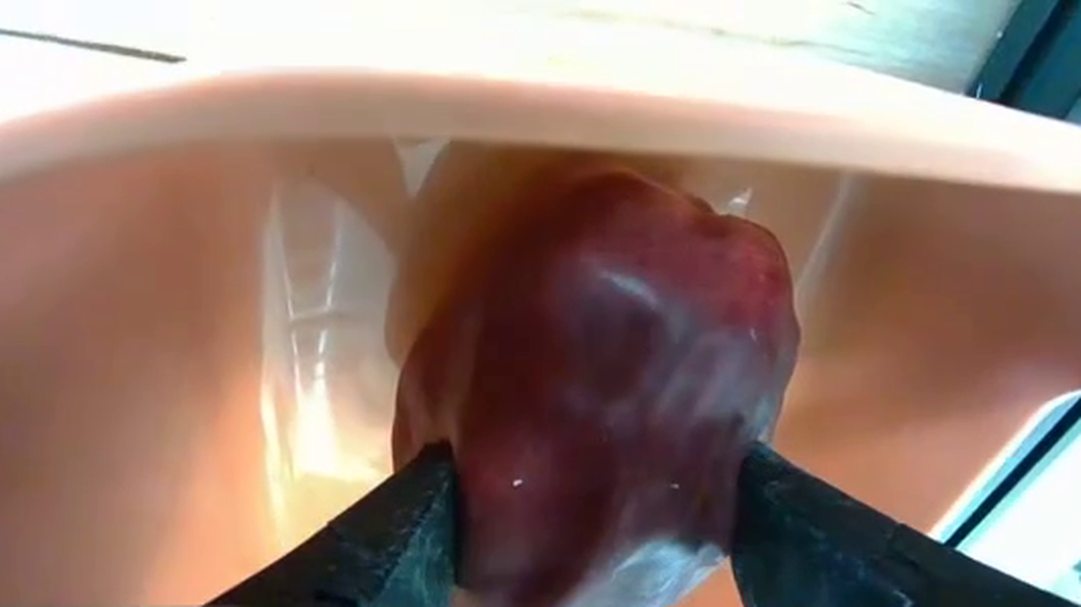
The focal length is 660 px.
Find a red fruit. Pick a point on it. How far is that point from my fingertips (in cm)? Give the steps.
Where the fingertips would meet: at (609, 481), depth ~ 10.9 cm
Red fruit: at (597, 409), depth ~ 9.0 cm
Forward = object depth - fingertip depth = 9.0 - 10.9 = -1.9 cm
Right of the fingertips ~ -0.3 cm
Down from the fingertips ~ -1.3 cm
Total distance = sqrt(forward**2 + right**2 + down**2) = sqrt((-1.9)**2 + (-0.3)**2 + (-1.3)**2) = 2.3 cm
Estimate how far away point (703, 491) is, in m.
0.097
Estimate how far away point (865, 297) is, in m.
0.154
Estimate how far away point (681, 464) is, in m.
0.094
